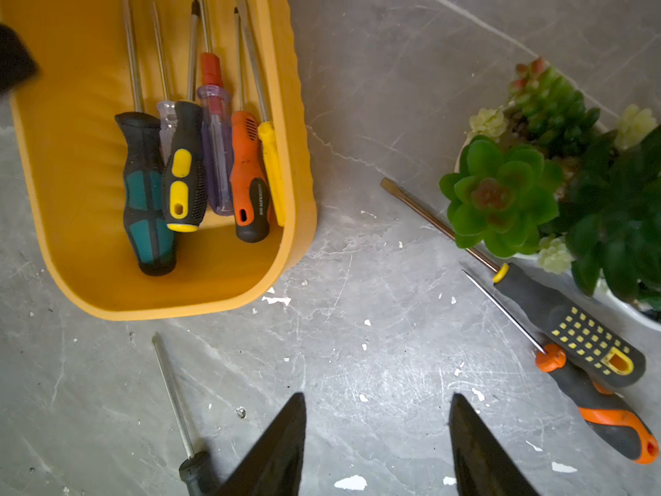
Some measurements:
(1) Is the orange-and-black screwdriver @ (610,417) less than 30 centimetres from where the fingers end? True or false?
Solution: True
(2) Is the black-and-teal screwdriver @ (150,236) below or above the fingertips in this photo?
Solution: Above
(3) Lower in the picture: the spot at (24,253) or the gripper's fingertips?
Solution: The gripper's fingertips
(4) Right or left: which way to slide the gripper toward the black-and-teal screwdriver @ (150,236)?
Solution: Left
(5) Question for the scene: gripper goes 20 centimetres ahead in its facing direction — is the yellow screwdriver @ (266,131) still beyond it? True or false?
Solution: False
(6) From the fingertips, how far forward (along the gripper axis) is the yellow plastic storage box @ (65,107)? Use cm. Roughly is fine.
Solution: 14 centimetres
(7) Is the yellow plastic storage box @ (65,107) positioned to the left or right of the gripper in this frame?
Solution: Left
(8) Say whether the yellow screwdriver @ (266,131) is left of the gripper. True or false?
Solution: True
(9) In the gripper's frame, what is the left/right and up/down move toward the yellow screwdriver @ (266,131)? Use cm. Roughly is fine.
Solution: 7 centimetres to the left and 7 centimetres up
